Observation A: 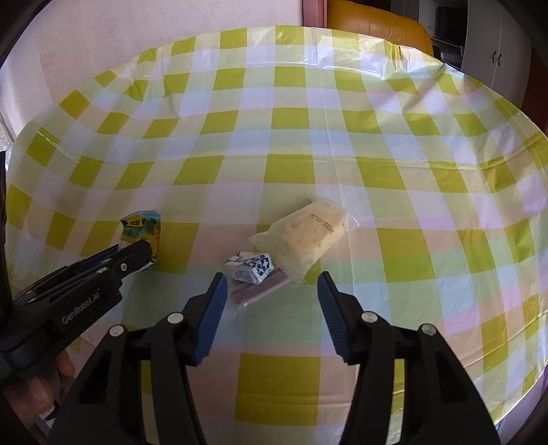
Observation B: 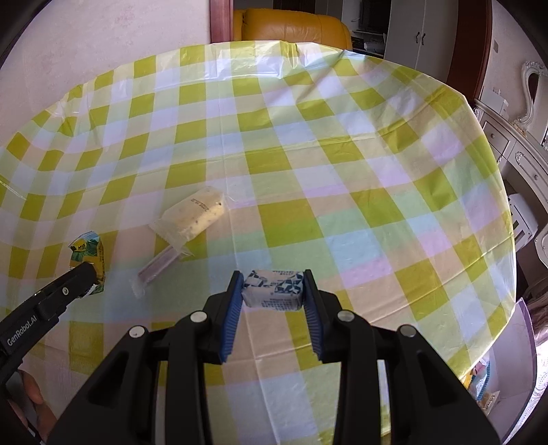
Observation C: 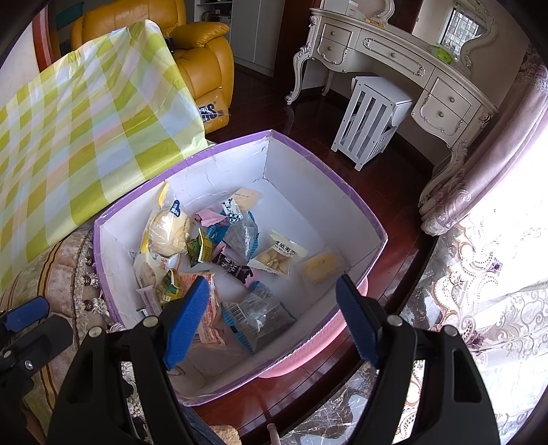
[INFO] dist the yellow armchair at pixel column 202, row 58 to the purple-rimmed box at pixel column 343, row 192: 1.007 m
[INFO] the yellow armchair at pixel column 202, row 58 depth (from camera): 0.751 m
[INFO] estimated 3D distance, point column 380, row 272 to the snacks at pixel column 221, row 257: 0.806 m
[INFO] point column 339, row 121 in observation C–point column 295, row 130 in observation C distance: 0.414 m
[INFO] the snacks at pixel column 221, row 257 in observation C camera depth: 0.291 m
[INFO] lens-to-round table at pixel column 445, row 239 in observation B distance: 0.199 m
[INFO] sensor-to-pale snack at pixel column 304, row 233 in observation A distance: 0.151 m
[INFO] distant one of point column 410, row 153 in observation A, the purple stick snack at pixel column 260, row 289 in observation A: Point column 410, row 153 in observation A
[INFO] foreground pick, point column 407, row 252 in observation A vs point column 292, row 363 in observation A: Point column 292, row 363 in observation A
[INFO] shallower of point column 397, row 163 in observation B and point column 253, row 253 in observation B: Point column 253, row 253 in observation B
